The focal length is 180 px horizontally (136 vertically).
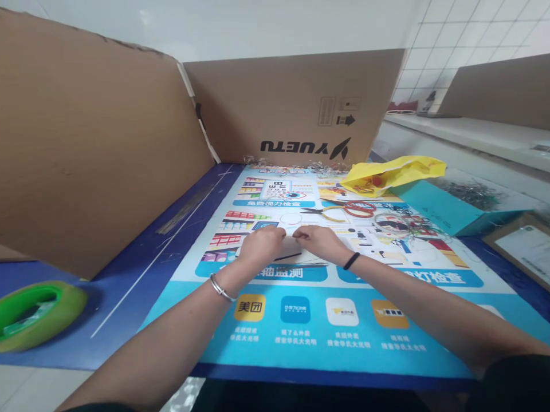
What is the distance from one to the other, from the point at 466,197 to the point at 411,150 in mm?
540

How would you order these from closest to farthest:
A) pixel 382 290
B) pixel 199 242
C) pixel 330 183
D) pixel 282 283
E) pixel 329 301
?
1. pixel 382 290
2. pixel 329 301
3. pixel 282 283
4. pixel 199 242
5. pixel 330 183

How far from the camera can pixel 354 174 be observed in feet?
1.887

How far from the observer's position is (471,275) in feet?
1.056

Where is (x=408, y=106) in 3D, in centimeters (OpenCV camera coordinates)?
(75.5, -75.7, 98.4)

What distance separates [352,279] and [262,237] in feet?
0.631

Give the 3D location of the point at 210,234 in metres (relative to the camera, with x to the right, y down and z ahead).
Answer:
(-0.156, 0.091, 0.448)

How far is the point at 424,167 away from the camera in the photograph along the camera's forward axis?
1.683 ft

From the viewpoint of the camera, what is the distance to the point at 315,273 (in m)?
0.342

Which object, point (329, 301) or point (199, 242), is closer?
point (329, 301)

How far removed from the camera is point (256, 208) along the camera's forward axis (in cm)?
53.2

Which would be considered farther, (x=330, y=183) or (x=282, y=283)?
(x=330, y=183)

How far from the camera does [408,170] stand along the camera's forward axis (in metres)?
0.486

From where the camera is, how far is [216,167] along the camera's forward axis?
2.792 feet

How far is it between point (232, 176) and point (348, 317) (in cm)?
68.2

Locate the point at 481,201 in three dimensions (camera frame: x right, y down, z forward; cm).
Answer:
(50.4, -1.4, 42.0)

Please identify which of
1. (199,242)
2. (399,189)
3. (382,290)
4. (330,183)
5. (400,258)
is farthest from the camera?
(330,183)

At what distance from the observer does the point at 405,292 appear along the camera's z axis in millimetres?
242

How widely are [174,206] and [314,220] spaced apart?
0.425 meters

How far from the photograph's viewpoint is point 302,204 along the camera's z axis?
1.787ft

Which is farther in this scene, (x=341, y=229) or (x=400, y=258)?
(x=341, y=229)

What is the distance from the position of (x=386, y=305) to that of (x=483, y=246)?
307mm

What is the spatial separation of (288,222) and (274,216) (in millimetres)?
45
